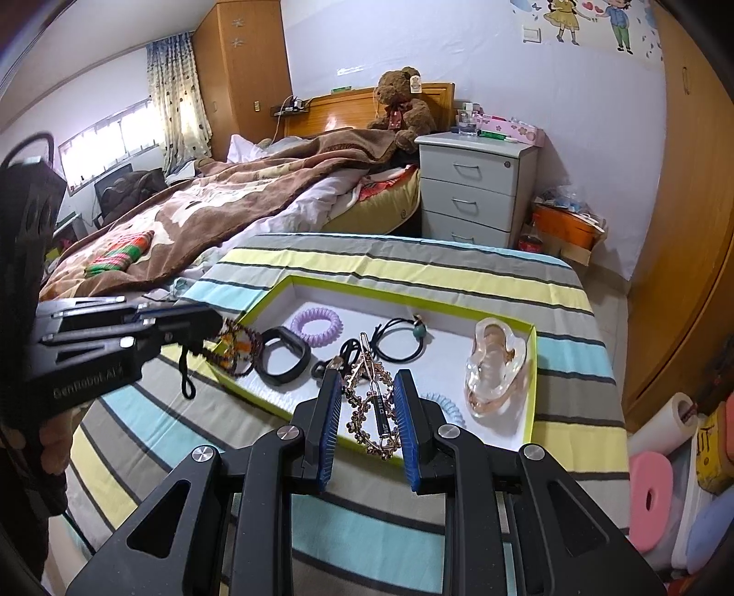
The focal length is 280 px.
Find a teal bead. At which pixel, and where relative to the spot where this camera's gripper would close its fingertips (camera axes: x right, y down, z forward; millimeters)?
(419, 332), offset (51, -13, 138)

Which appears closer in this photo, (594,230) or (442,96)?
(594,230)

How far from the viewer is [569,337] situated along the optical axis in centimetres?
24.9

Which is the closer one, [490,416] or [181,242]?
[490,416]

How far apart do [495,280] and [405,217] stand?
801mm

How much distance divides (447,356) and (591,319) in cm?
20.0

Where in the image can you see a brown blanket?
(220, 202)

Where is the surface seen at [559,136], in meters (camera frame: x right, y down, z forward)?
(0.871, -0.768, 0.864)

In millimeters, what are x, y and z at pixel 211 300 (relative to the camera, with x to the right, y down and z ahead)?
(-221, -10, 365)

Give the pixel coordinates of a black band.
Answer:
(282, 355)

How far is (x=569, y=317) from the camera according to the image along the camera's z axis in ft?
0.885

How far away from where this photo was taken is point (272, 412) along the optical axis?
22.1 centimetres

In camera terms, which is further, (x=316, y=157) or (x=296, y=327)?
(x=316, y=157)

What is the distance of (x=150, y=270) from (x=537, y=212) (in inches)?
53.82

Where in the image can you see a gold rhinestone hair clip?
(372,408)

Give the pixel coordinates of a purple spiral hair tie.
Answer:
[317,323]

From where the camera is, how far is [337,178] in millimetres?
883

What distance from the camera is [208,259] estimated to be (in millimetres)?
596

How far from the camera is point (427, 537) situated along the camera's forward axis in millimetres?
139

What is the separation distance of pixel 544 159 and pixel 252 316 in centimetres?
136.7

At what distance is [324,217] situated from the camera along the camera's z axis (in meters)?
0.807

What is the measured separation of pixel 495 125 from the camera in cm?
92.8

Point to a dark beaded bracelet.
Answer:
(236, 349)
